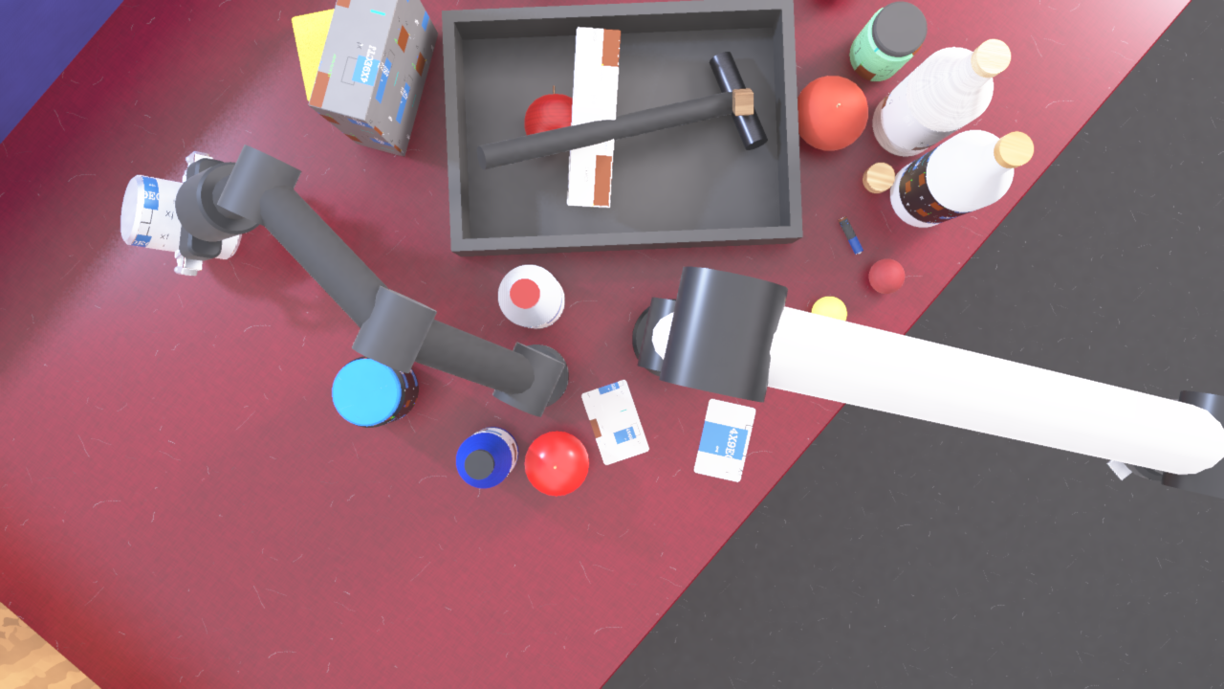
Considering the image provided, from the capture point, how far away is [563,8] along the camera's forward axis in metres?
1.229

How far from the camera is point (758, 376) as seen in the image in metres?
0.702

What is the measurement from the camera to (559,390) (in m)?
1.268

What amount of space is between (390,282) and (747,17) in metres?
0.499

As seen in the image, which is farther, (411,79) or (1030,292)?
(1030,292)

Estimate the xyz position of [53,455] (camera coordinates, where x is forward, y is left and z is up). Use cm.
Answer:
(130.3, 64.0, -12.8)

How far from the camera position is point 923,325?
6.616ft

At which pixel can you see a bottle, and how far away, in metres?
(531, 297), 1.123 metres

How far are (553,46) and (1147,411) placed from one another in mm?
770

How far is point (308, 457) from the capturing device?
1303mm

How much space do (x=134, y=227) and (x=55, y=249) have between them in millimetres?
198

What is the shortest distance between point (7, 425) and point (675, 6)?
0.892m

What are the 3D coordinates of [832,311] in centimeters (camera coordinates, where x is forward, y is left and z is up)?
(126.4, -24.5, 3.7)

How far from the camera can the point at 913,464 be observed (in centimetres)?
201.6

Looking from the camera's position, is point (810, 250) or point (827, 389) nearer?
point (827, 389)

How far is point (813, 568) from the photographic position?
2016 mm

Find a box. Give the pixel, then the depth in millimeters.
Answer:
(375,71), 1093 millimeters

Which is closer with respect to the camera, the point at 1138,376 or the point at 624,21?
the point at 624,21

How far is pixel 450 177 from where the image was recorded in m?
1.229
